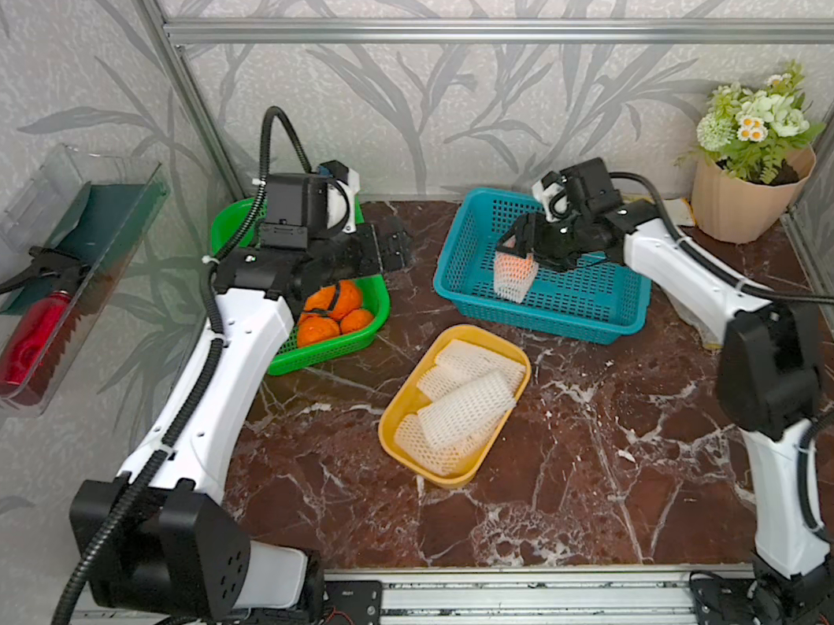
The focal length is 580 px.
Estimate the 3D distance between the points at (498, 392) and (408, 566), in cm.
26.2
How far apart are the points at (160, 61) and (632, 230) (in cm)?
83.0
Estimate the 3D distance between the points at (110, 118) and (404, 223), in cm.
52.6
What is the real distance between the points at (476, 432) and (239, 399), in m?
0.448
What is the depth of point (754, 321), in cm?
55.6
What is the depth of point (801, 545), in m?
0.630
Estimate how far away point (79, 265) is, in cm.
67.4
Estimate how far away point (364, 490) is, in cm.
85.1
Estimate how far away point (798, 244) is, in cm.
118.7
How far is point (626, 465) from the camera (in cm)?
87.9
